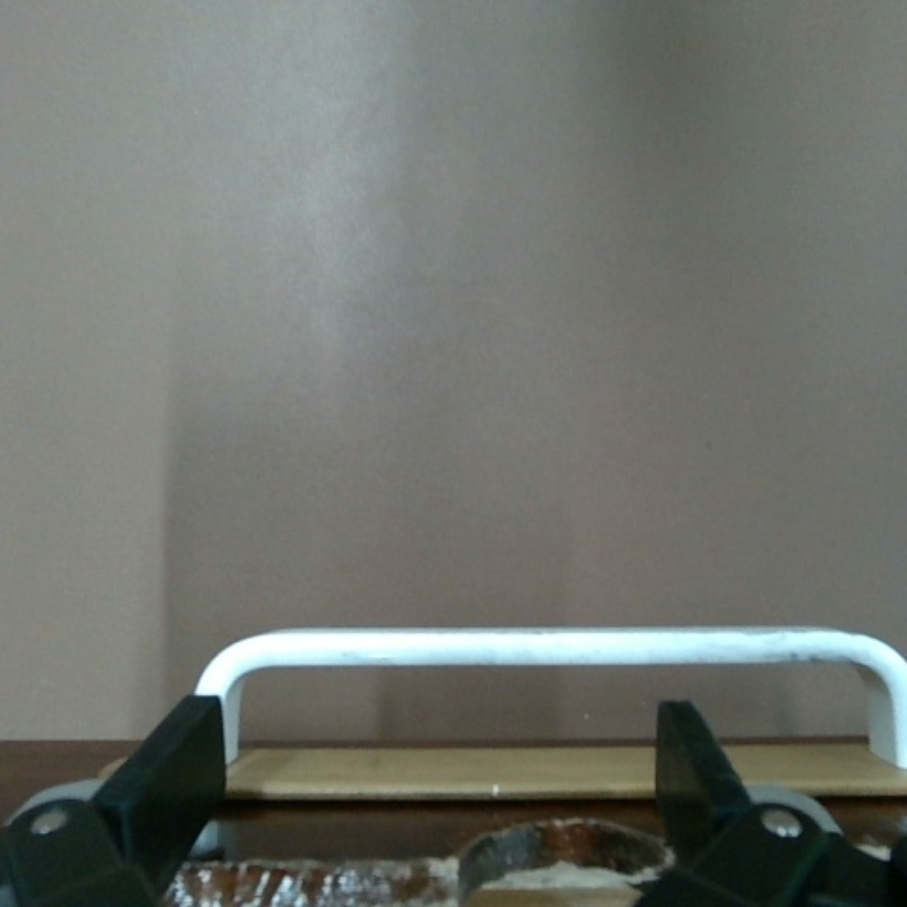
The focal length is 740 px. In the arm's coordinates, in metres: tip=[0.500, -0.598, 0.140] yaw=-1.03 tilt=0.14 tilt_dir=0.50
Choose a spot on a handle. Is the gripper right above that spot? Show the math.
Handle: pixel (894, 694)
Where the gripper would land: (462, 628)
Error right in the image ≈ 0.102 m
Error up in the image ≈ 0.008 m (as if seen from straight overhead; perspective puts the point's pixel below the landing spot)
Image right, in the arm's axes = (cos(yaw), sin(yaw)) = (cos(-1.03), sin(-1.03)) = (0.515, -0.857)
Image up, in the arm's axes = (-sin(yaw), cos(yaw)) = (0.857, 0.515)
Move = error right × image right + error up × image up = 0.102 × (0.515, -0.857) + 0.008 × (0.857, 0.515) = (0.059, -0.083) m
Target = tip + move = (0.500, -0.598) + (0.059, -0.083) = (0.559, -0.681) m
Distance to move = √(0.059² + (-0.083)²) = 0.102 m
Lined up (within 0.02 m)? 0.102 ≥ 0.02, so no
